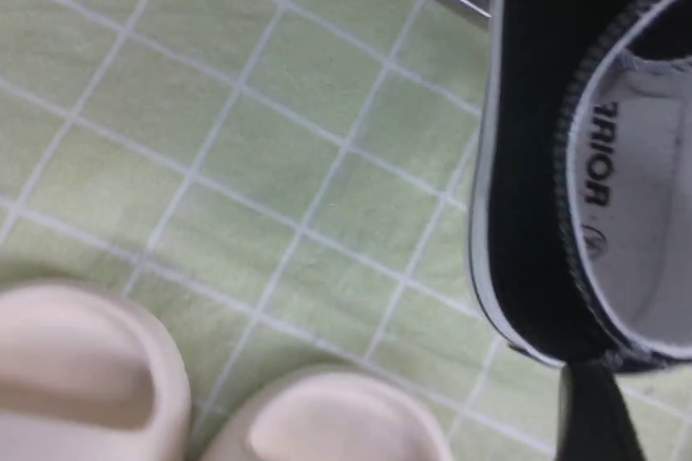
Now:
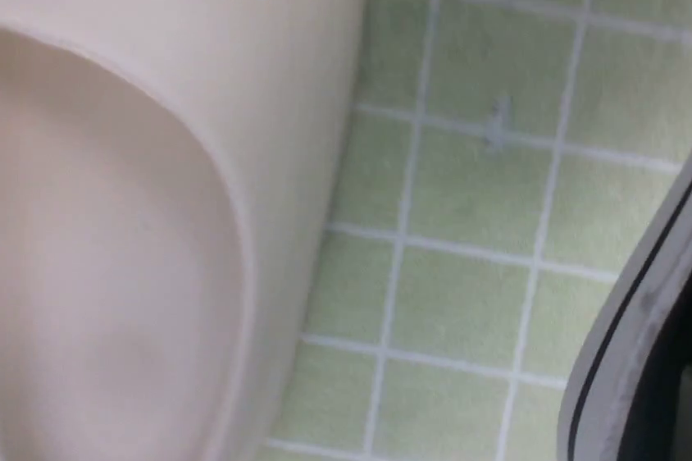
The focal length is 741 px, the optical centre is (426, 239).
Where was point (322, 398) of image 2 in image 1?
out of view
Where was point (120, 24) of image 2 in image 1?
out of view
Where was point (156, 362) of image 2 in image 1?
out of view
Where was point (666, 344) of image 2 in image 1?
moved
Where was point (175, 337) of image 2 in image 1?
out of view
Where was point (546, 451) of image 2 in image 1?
out of view
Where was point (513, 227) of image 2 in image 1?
out of view
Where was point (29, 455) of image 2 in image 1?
out of view
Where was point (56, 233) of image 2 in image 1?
out of view
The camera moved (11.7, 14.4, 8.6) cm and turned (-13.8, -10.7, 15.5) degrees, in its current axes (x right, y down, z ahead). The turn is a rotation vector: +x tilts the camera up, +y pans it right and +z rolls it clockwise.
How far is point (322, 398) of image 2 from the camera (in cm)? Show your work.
Same point in image 1: out of view, so can't triangulate
Estimated depth: about 27.1 cm
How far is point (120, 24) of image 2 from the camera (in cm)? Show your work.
Same point in image 1: out of view, so can't triangulate
Estimated depth: about 16.3 cm
